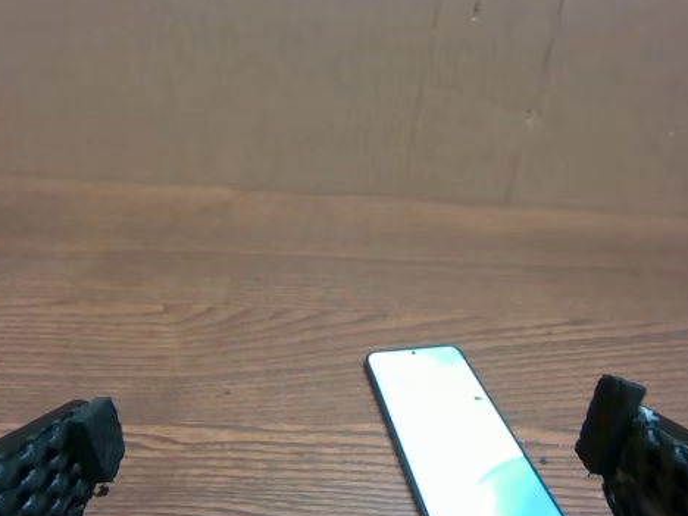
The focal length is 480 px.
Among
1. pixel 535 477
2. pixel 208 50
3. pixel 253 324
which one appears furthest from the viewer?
pixel 208 50

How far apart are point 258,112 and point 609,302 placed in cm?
42.1

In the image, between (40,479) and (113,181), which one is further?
(113,181)

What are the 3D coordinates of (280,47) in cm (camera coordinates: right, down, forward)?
(-7.0, -23.0, 52.0)

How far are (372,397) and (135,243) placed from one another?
0.29m

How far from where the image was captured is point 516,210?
0.63 metres

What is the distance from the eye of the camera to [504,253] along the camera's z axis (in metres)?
0.52

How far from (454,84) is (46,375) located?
50.0 cm

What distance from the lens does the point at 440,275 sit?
47.1 centimetres

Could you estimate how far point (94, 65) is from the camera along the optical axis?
50.7 cm

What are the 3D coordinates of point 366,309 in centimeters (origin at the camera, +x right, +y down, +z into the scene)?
(1.9, 4.4, 41.1)

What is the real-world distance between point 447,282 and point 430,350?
112 mm

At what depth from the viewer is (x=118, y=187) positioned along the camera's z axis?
569mm

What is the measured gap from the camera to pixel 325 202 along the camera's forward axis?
23.37 inches

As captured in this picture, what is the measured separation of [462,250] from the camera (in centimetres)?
51.7

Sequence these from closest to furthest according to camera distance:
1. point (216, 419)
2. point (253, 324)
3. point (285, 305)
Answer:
point (216, 419), point (253, 324), point (285, 305)

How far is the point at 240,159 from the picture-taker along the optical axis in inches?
22.61

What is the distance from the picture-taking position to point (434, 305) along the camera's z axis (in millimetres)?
428

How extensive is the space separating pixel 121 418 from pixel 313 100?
397 mm

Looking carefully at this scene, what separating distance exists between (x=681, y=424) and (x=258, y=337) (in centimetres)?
30.8

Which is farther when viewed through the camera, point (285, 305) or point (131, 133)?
point (131, 133)

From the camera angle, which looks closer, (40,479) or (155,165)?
(40,479)

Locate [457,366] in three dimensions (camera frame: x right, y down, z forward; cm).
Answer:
(8.3, 7.9, 34.9)
